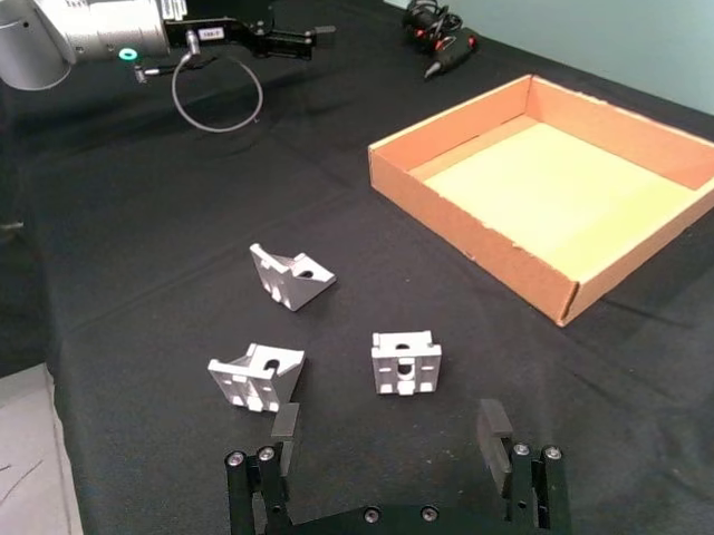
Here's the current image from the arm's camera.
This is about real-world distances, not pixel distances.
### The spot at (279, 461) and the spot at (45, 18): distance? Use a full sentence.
The estimated distance from the spot at (45, 18) to the spot at (279, 461) is 40 cm.

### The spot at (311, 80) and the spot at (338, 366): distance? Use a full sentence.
The estimated distance from the spot at (338, 366) to the spot at (311, 80) is 41 cm.

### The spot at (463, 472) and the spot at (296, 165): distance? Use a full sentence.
The estimated distance from the spot at (296, 165) to the spot at (463, 472) is 30 cm.

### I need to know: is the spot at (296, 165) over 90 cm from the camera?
No

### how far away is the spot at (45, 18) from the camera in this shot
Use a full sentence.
The range from the camera to the spot at (45, 18) is 34 cm.

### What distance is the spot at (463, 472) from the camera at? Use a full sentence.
The spot at (463, 472) appears at a camera distance of 22 cm.

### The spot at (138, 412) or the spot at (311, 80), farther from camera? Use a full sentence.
In terms of distance to the camera, between the spot at (138, 412) and the spot at (311, 80) the larger belongs to the spot at (311, 80).

